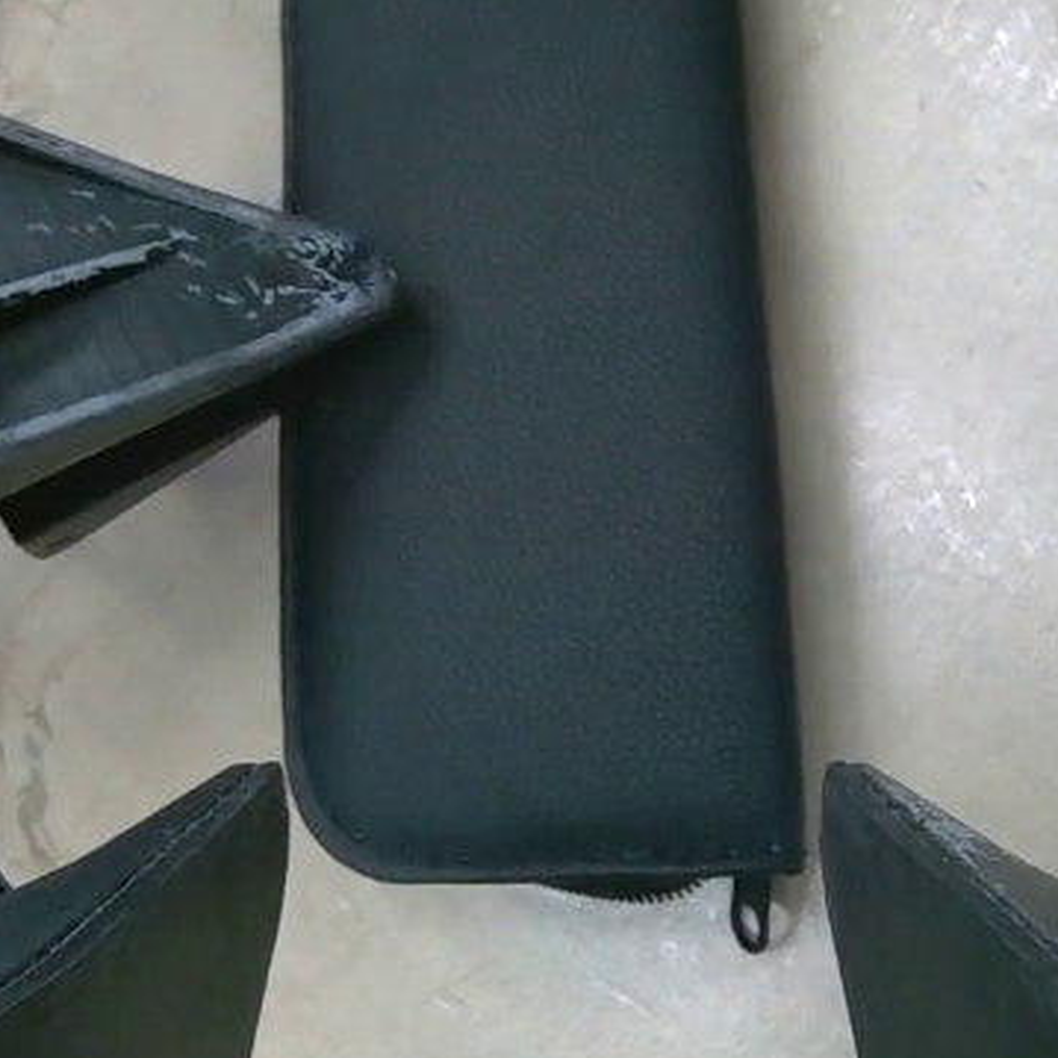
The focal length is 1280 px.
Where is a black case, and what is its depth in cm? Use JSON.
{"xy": [543, 720], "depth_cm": 21.1}
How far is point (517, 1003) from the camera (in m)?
0.241
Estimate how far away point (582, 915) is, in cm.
23.6
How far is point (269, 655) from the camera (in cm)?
28.4
